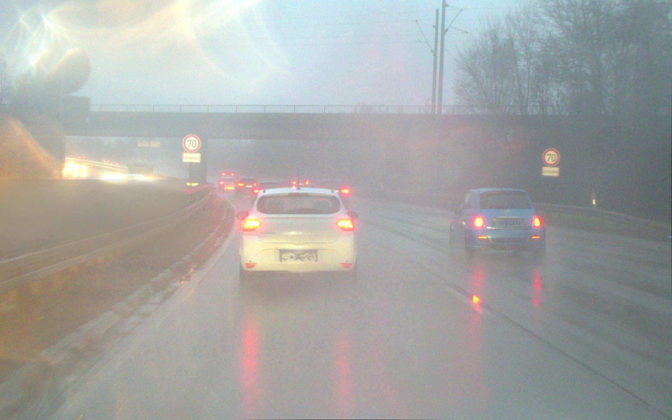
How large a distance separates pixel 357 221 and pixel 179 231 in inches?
1357

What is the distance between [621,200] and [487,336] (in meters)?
27.9

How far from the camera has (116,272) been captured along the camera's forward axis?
18670 mm

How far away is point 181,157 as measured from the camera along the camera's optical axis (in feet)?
164

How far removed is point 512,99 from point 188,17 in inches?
548

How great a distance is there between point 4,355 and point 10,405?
2.00 m

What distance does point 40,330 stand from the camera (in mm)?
11774

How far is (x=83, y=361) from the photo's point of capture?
33.9 feet

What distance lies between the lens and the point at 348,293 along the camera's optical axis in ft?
53.6

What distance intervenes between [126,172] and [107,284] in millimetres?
33520

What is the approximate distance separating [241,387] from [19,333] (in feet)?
17.1

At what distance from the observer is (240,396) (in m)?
16.2

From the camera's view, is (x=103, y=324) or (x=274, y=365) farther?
(x=274, y=365)

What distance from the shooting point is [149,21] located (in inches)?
1946

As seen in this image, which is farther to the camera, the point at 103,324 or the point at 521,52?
the point at 521,52

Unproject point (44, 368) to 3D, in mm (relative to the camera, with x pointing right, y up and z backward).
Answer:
(-2307, -1290, -9572)

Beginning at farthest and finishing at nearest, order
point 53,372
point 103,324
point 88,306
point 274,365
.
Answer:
point 274,365 → point 88,306 → point 103,324 → point 53,372

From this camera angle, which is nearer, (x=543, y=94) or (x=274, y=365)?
(x=274, y=365)

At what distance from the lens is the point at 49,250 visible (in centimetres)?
1496

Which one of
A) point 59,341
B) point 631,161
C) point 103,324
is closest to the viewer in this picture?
point 59,341

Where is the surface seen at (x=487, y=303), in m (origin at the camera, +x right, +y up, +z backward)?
(3.02, -1.91, -23.54)

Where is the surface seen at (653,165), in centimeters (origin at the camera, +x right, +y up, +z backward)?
(1317, 167, -4941)

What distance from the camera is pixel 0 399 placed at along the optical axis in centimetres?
828
